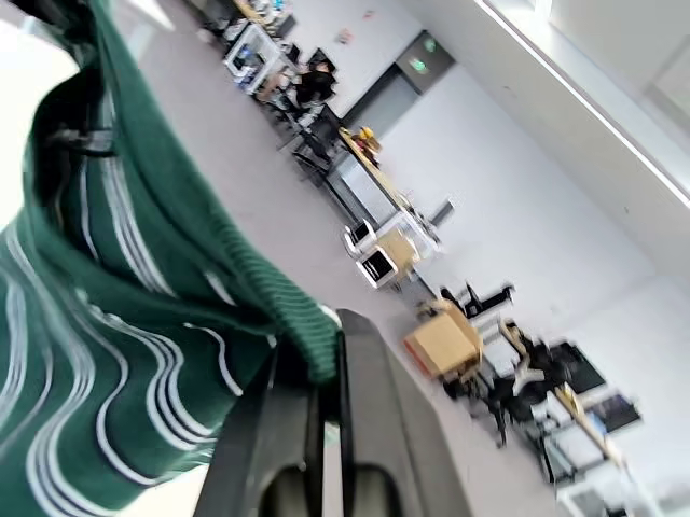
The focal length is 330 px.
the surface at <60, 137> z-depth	5.3 in
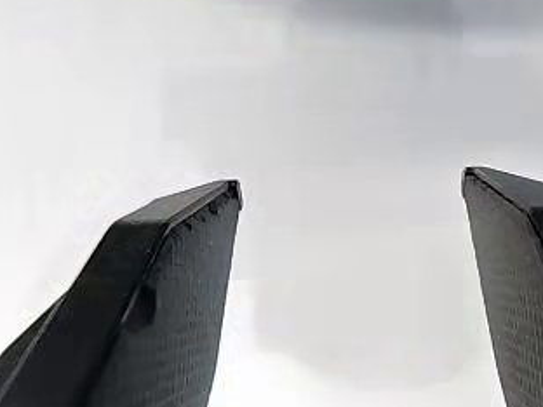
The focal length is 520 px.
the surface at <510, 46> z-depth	5.9 in
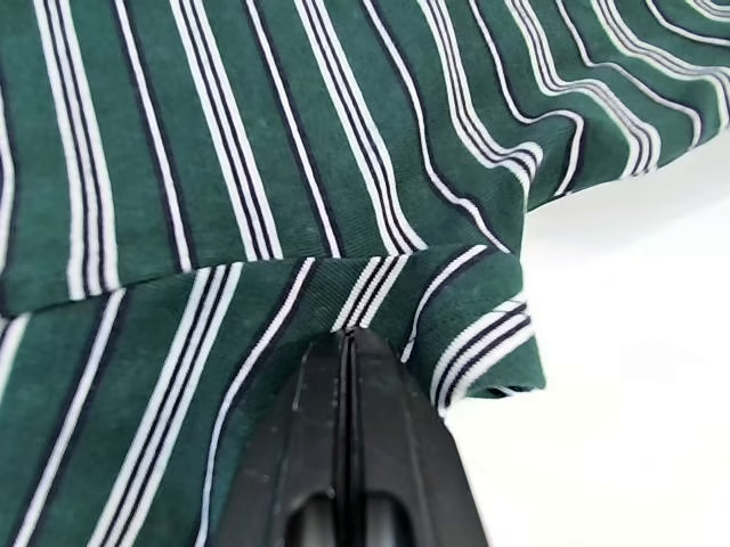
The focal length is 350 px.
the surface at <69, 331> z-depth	3.3 in
